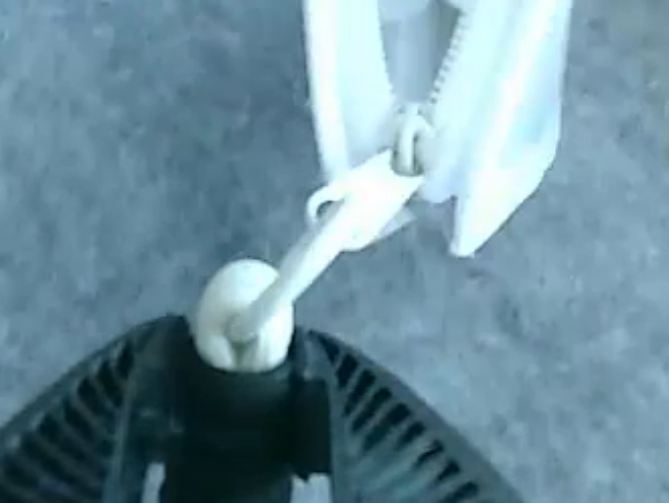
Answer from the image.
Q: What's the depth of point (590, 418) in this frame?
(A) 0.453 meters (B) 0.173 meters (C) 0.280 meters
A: C
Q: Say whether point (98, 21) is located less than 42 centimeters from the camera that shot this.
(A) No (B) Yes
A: B
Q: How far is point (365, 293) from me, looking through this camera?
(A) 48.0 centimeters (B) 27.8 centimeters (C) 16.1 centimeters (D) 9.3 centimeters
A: B
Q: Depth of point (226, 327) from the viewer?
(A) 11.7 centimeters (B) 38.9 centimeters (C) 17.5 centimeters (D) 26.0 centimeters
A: A
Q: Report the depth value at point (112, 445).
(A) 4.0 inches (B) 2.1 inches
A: A
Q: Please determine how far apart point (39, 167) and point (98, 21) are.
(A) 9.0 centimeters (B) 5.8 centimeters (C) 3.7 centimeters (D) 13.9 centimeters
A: B
